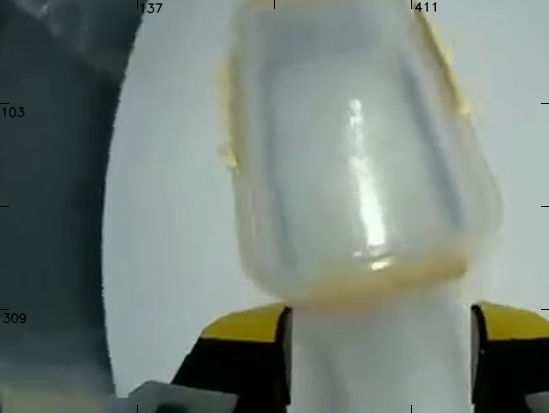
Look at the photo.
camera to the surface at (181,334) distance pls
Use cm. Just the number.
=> 22.2
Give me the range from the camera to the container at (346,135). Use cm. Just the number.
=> 22.8
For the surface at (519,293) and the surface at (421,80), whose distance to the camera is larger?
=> surface at (421,80)
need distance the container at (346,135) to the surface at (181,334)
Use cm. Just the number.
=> 17.1
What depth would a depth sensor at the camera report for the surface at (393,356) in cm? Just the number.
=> 18.2
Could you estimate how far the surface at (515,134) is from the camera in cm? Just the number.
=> 19.5
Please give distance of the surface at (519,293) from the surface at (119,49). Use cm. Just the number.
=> 41.3
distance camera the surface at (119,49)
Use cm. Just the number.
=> 33.7
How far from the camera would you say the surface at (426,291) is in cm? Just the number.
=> 18.6
